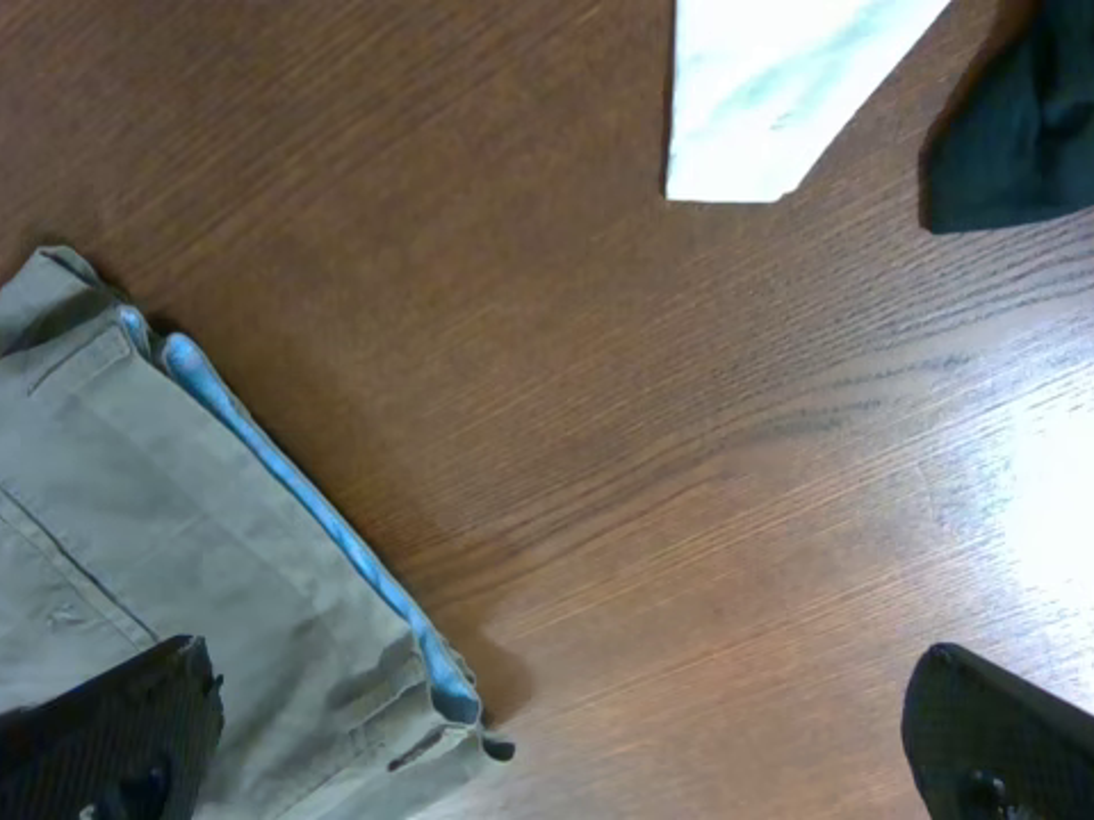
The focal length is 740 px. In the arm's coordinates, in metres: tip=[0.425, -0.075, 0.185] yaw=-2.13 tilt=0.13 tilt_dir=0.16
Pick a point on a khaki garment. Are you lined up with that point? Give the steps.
Khaki garment: pixel (74, 527)
Spot straight below the gripper: (609, 333)
Error right in the image ≈ -0.234 m
Error up in the image ≈ -0.092 m
Image right, in the arm's axes = (cos(yaw), sin(yaw)) = (cos(-2.13), sin(-2.13)) = (-0.531, -0.848)
Image up, in the arm's axes = (-sin(yaw), cos(yaw)) = (0.848, -0.531)
Move = error right · image right + error up · image up = -0.234 · (-0.531, -0.848) + (-0.092) · (0.848, -0.531) = (0.046, 0.247) m
New position = tip + move = (0.425, -0.075) + (0.046, 0.247) = (0.471, 0.172) m
Distance to move = √(0.046² + 0.247²) = 0.251 m
Lined up (within 0.02 m)? 0.251 ≥ 0.02, so no
